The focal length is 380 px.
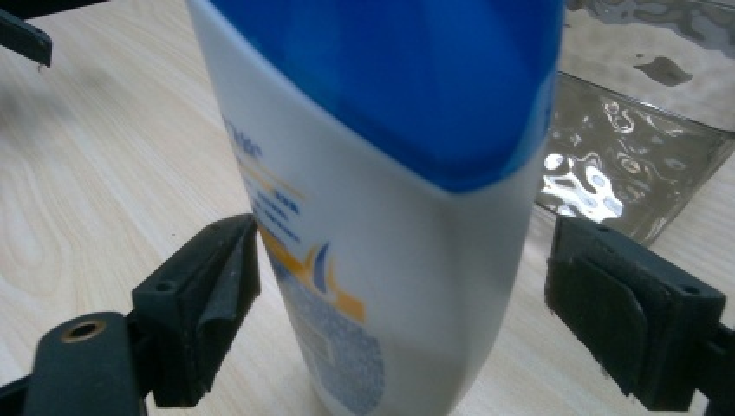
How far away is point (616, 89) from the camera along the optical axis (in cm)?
29.1

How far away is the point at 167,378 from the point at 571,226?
0.09m

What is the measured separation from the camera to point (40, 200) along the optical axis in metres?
0.23

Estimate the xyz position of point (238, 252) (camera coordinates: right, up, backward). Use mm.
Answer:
(-29, -10, -85)

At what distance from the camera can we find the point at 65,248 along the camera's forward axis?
0.20 metres

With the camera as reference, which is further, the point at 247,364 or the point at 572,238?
the point at 247,364

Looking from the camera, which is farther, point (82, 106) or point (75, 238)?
point (82, 106)

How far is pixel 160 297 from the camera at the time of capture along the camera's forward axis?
6.2cm

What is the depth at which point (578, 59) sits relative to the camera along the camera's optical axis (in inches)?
11.87

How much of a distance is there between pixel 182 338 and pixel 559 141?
0.18 meters

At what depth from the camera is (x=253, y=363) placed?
157mm

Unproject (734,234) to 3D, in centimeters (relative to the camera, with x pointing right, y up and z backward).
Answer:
(19.7, -1.5, -20.2)

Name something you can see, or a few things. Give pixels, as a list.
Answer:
- bottle (390, 215)

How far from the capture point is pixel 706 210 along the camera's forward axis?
213 millimetres

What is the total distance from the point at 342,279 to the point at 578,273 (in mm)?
56

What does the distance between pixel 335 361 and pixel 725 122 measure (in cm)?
31.1

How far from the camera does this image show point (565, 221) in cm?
9.0

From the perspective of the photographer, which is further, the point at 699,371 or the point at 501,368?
the point at 501,368
